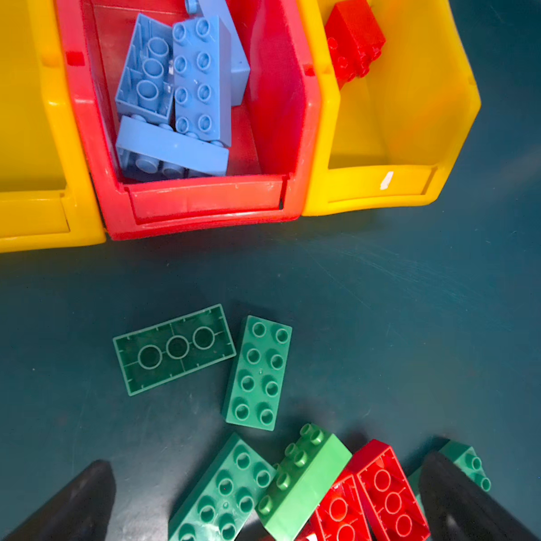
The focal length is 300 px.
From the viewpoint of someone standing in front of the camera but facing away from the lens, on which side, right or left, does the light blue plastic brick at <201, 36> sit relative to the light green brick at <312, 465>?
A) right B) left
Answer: B) left
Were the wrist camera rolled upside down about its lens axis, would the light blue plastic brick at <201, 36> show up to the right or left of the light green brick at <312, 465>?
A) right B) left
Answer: A) right
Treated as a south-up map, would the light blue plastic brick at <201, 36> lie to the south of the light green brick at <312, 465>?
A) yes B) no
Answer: A) yes
